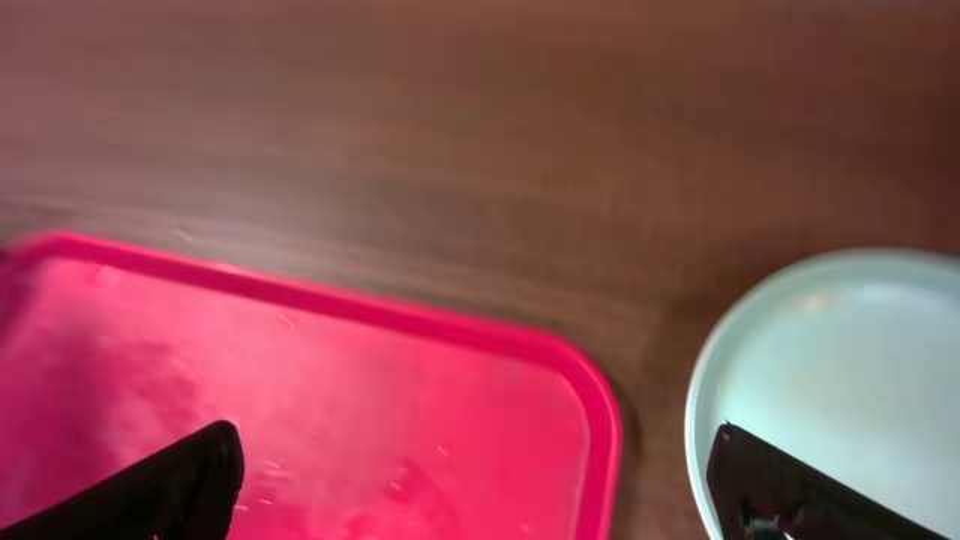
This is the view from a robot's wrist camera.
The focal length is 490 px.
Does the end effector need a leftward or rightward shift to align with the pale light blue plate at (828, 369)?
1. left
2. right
2
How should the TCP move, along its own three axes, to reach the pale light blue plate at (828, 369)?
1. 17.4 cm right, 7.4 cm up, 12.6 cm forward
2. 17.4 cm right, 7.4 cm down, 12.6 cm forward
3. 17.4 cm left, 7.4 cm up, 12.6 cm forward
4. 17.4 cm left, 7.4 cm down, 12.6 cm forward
2
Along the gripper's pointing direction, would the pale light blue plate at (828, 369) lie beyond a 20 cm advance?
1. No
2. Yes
1
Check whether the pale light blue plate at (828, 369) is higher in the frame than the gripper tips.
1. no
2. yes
2
